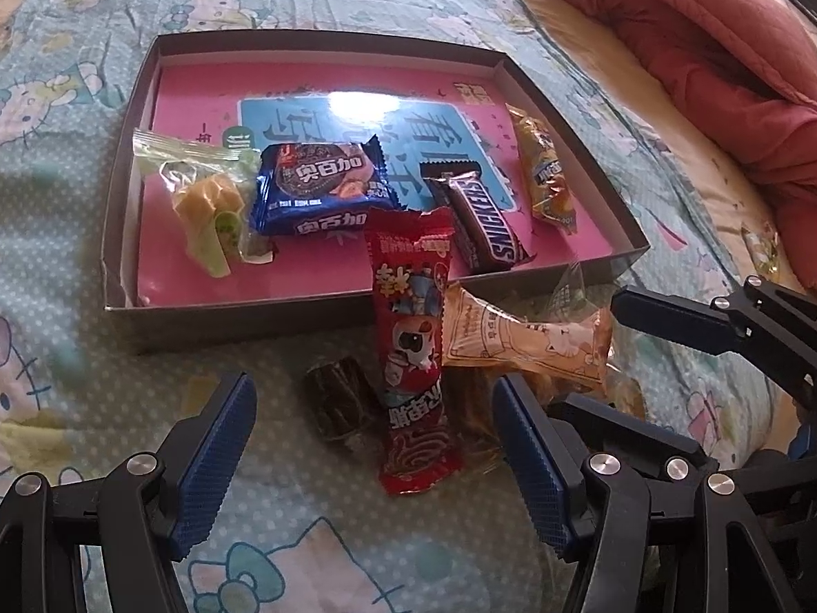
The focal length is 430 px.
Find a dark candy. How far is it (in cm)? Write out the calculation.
Location: (339, 403)
Edges: (330, 362), (354, 436)
Apparent span = √((354 - 330)² + (436 - 362)²) = 78 px
True span ≈ 3.1 cm
Depth = focal length × true span / apparent span = 430 × 3.1 / 78 = 17.1 cm
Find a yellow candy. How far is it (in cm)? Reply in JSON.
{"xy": [546, 174], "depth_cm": 26.0}
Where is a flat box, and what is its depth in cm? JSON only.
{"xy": [125, 236], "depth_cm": 17.6}
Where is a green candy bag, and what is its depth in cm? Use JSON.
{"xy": [205, 202], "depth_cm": 17.3}
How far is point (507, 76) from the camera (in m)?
0.35
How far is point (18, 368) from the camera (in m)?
0.13
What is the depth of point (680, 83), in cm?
55.2
